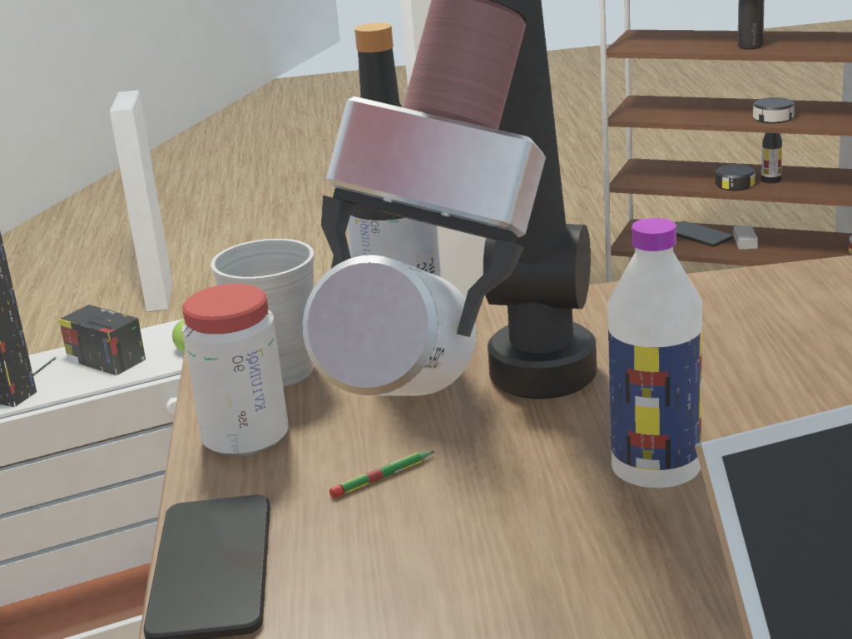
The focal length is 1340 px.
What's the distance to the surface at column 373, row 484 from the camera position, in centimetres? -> 101.6 cm
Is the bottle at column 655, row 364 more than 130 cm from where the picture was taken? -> nope
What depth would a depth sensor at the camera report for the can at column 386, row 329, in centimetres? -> 70.1 cm
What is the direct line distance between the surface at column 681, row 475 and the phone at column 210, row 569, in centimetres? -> 34.4 cm
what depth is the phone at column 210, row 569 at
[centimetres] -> 91.8 cm
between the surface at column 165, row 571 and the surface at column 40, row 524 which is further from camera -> the surface at column 40, row 524
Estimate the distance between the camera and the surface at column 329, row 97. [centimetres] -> 512.3 cm
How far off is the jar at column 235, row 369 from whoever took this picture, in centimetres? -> 103.3 cm
